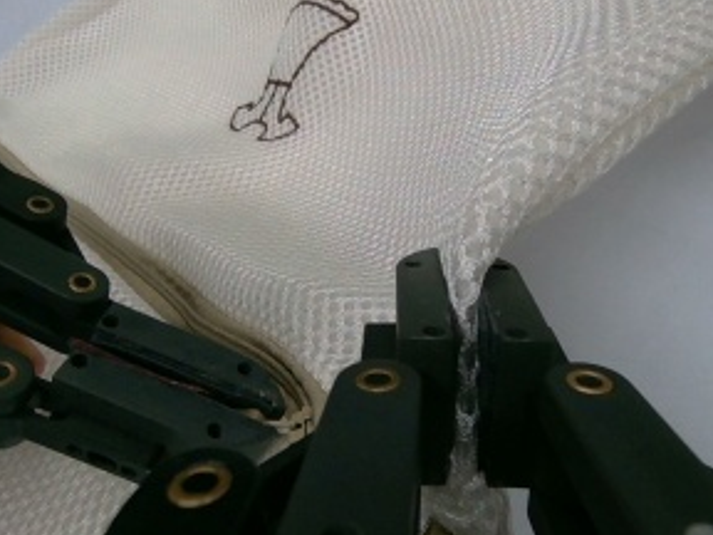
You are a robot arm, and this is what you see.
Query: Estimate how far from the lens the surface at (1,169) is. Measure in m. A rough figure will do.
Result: roughly 0.13 meters
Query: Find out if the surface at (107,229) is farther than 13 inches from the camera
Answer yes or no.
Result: no
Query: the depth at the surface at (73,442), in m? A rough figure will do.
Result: roughly 0.11 meters
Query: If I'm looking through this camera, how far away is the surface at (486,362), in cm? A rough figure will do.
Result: roughly 8 centimeters
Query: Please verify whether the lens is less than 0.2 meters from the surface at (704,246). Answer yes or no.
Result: yes
